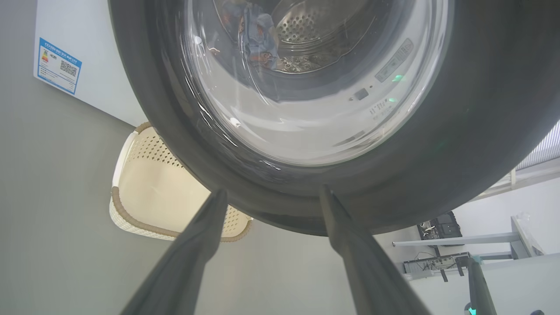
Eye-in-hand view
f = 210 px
Q: What's the camera depth reading for pixel (x=59, y=245) (cm)? Digits only.
A: 36
Q: What's the camera depth reading for pixel (x=113, y=219) (cm)? Digits only.
A: 41
Q: What's the camera depth reading for pixel (x=164, y=189) (cm)? Digits only.
A: 55
